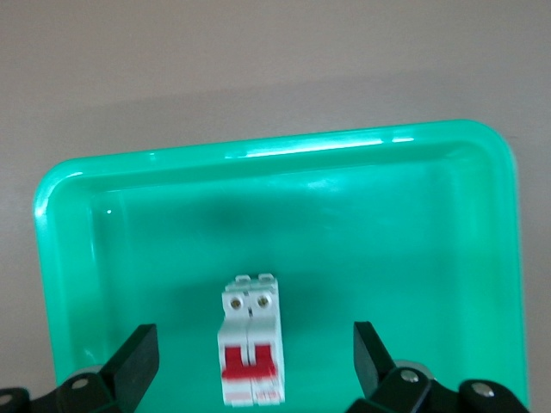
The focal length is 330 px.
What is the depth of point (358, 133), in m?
0.220
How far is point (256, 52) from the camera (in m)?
0.248
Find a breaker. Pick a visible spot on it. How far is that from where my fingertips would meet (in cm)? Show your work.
Where the fingertips would meet: pixel (255, 329), depth ≈ 16.4 cm
Breaker: pixel (250, 335), depth ≈ 20.2 cm
Forward = object depth − fingertip depth = 20.2 − 16.4 = 3.8 cm
Right of the fingertips ≈ -0.6 cm
Down from the fingertips ≈ 1.8 cm
Total distance = √(forward² + right² + down²) = √(3.8² + (-0.6)² + 1.8²) = 4.2 cm
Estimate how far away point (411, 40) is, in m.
0.245
